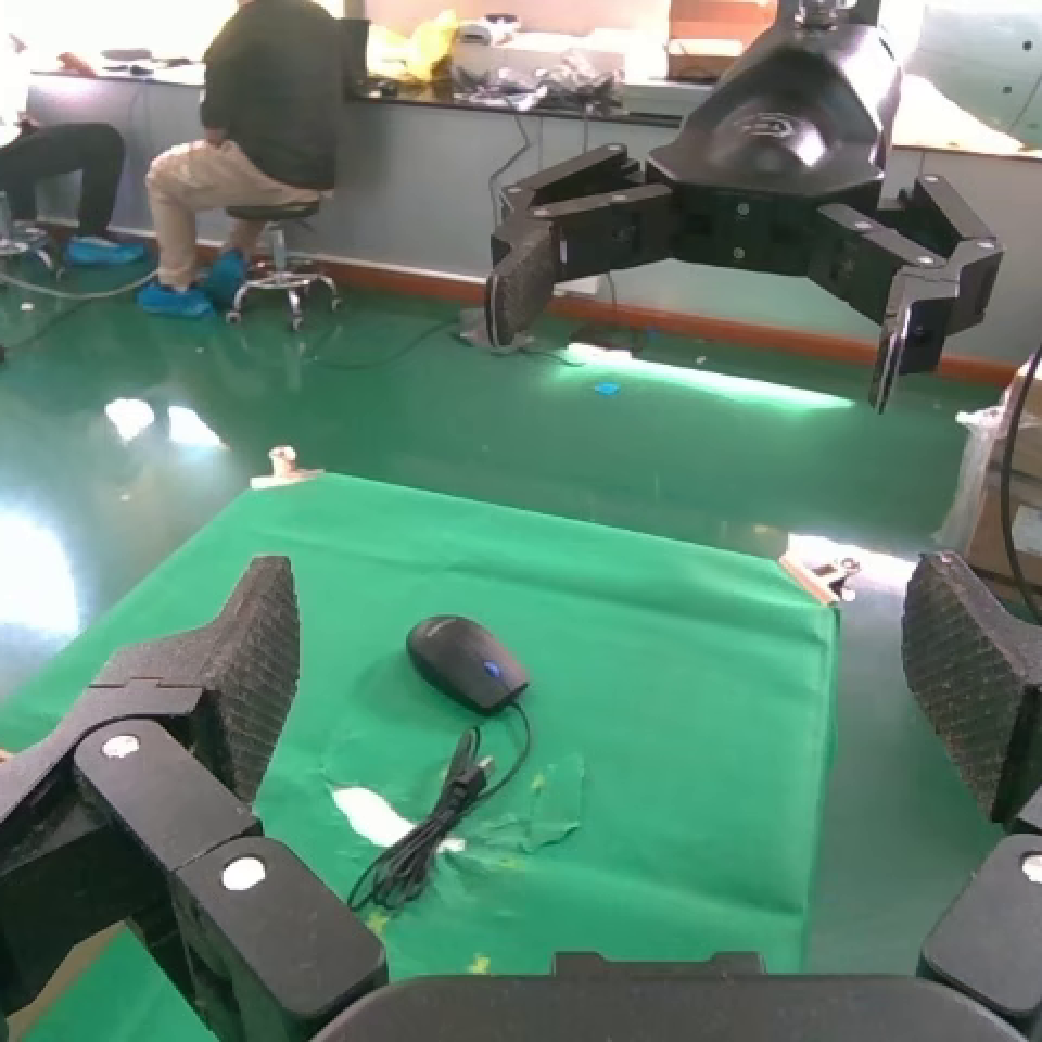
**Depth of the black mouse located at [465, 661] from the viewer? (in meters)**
Estimated at 0.733 meters.

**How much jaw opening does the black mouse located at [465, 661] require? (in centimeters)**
Just about 6.1 centimeters.

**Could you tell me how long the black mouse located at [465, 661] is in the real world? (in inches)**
I make the black mouse located at [465, 661] about 3.8 inches.

